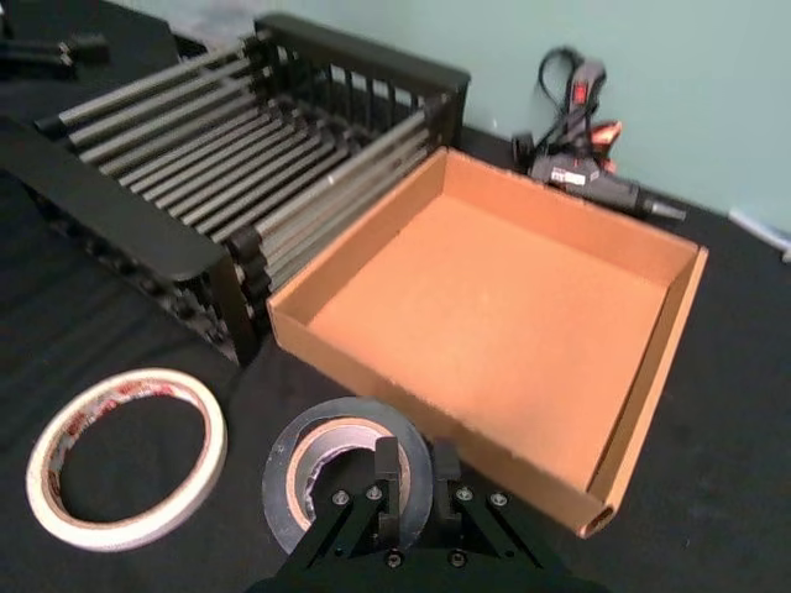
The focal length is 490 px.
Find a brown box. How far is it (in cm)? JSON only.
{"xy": [494, 285], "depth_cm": 33.9}
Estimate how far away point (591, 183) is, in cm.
38.5
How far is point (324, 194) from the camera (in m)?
0.287
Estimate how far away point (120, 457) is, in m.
0.252
